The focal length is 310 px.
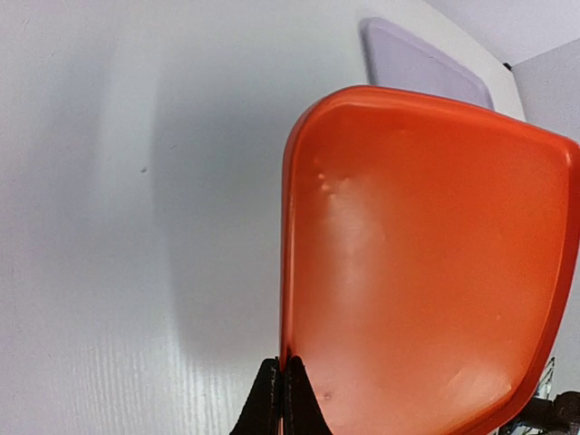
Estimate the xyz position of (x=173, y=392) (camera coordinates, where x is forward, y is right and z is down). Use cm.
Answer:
(18.4, -7.7, 12.8)

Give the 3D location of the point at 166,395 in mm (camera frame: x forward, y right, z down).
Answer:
(182, -81, 129)

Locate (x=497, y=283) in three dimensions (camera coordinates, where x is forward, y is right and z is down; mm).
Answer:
(119, 103, 33)

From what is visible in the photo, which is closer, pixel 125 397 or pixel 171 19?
pixel 125 397

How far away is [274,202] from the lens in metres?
0.24

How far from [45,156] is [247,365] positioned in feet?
0.69

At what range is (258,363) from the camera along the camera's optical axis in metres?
0.21

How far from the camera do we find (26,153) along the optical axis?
6.28 inches

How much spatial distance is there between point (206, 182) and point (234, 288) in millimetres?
78

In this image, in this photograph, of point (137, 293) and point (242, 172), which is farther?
point (242, 172)

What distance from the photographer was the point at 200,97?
0.22m

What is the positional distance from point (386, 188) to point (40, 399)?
247 millimetres

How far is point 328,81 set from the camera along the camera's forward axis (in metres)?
0.28

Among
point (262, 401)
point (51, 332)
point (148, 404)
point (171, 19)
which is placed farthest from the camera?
point (171, 19)

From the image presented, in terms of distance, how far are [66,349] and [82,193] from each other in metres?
0.11

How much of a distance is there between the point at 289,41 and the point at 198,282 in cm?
23.0

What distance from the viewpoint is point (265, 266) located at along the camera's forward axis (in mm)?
228

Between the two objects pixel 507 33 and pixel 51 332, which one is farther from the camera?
pixel 507 33

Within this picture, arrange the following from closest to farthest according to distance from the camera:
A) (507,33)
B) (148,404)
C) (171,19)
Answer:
1. (148,404)
2. (171,19)
3. (507,33)

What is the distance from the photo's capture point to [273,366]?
8.5cm

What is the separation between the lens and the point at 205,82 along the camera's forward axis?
0.736ft

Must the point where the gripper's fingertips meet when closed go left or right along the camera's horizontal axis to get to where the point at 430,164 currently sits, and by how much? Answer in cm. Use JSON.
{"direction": "right", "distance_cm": 5.2}

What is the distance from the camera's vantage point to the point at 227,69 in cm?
23.3

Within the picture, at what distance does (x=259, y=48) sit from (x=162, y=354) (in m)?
0.26

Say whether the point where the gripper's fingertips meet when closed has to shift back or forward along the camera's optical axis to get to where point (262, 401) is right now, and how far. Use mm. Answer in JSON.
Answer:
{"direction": "back", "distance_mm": 26}

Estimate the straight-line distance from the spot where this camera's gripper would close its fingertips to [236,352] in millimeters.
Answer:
131

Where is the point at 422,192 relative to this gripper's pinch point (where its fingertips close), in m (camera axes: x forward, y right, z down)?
(0.007, 0.049, -0.060)
